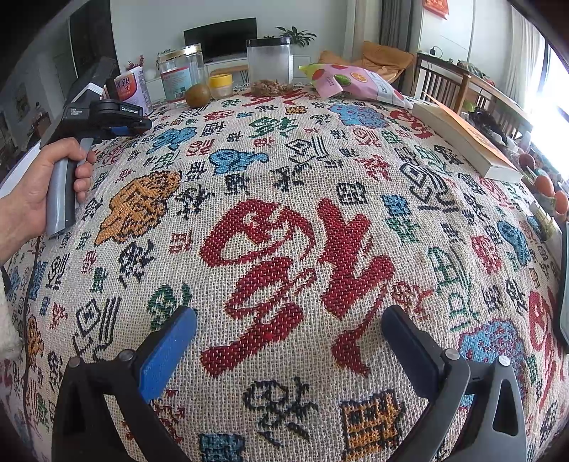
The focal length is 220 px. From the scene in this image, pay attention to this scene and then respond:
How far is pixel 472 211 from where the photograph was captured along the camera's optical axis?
15.3 centimetres

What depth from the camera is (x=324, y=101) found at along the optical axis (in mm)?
303

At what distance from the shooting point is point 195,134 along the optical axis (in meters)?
0.24

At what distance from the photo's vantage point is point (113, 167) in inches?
8.32

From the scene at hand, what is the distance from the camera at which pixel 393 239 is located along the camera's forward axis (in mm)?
137

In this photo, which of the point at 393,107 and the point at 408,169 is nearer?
the point at 408,169

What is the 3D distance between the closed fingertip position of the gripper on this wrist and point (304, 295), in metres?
0.02

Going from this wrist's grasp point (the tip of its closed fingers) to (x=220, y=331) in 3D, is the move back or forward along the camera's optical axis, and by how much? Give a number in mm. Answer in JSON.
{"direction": "back", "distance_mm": 24}

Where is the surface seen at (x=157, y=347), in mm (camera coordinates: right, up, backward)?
(-51, -40, -68)

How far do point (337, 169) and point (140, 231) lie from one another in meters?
0.17

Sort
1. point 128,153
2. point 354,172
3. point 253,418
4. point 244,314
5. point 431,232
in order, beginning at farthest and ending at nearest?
point 128,153 → point 354,172 → point 431,232 → point 244,314 → point 253,418

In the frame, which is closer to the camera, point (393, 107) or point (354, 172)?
point (354, 172)

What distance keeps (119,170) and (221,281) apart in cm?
22.9

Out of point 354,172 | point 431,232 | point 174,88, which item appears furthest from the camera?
point 174,88

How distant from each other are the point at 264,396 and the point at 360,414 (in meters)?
0.05

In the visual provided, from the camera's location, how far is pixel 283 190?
16.4cm

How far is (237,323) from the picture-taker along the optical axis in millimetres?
108

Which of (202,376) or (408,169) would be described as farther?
(408,169)

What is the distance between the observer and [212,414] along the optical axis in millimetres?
78

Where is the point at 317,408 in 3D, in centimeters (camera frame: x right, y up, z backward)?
(1.4, -7.7, -8.1)

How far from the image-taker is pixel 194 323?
0.337 ft

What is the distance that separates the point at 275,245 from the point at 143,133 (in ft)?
1.08

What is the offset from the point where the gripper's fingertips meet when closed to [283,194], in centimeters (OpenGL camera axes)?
(-0.4, 7.5, -3.3)

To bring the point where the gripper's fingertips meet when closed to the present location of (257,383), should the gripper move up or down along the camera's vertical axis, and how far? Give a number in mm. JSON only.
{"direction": "down", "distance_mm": 30}

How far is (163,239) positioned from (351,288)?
13.0cm

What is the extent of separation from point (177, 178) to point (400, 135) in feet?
0.87

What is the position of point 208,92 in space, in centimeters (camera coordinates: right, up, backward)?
(-13.8, 26.4, -29.4)
